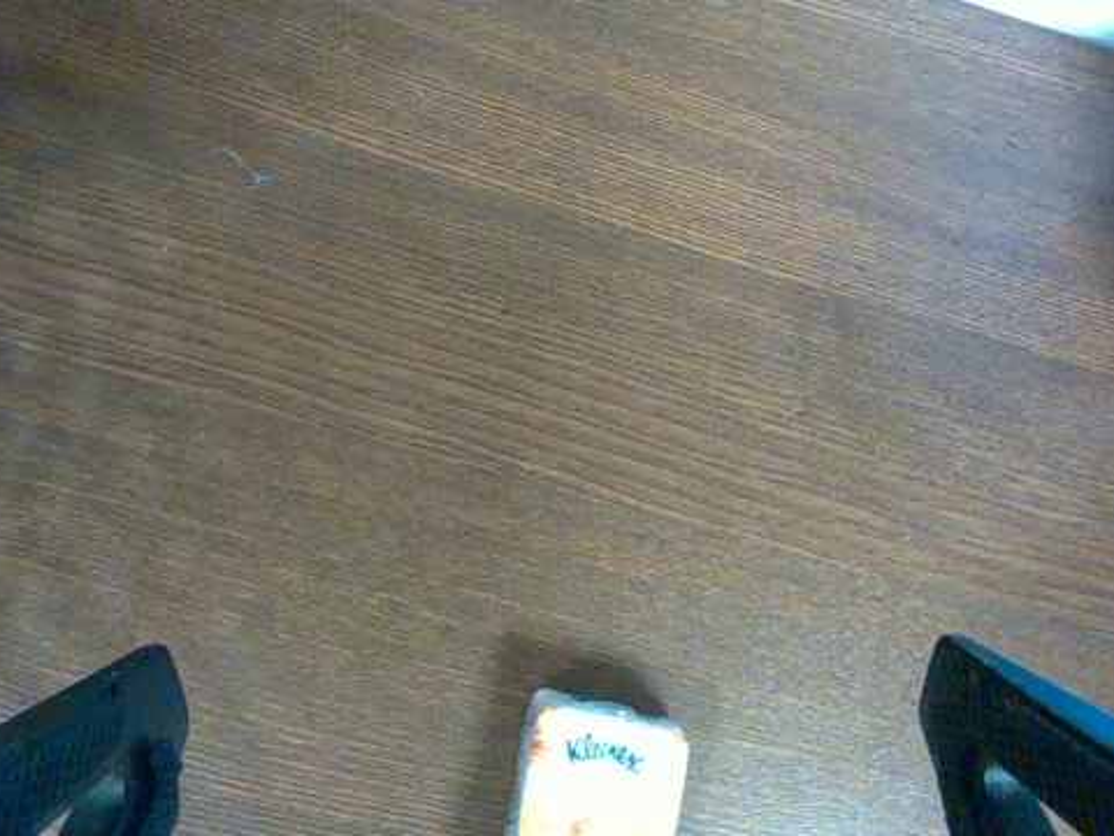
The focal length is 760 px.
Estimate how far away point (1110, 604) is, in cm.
29.6
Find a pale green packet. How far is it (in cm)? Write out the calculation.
Pixel: (599, 767)
Edge pixels: (518, 760), (683, 787)
Apparent size = sqrt((683 - 518)^2 + (787 - 760)^2) = 167 px
Real size: about 5.5 cm
Depth = focal length * real size / apparent size = 760 * 5.5 / 167 = 25.0 cm
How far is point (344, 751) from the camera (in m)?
0.257
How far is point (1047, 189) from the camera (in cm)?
31.9
